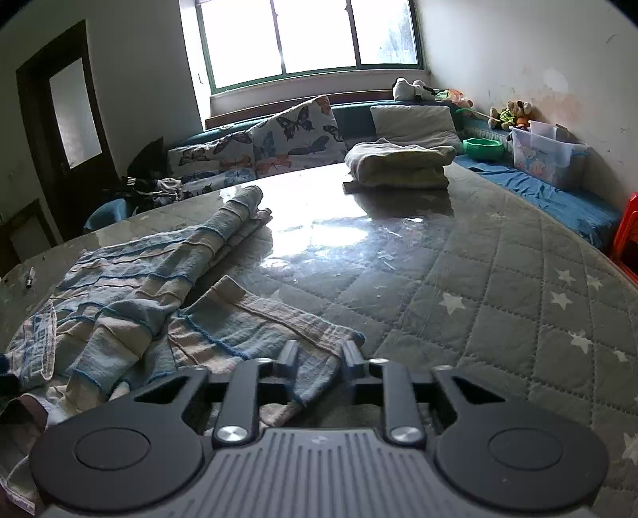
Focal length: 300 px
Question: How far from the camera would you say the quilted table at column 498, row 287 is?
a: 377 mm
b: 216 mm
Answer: b

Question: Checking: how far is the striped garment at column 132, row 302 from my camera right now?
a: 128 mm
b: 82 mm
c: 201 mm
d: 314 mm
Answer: c

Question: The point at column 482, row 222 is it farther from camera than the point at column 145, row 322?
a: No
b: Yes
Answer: b

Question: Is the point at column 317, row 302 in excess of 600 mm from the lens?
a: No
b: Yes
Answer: a

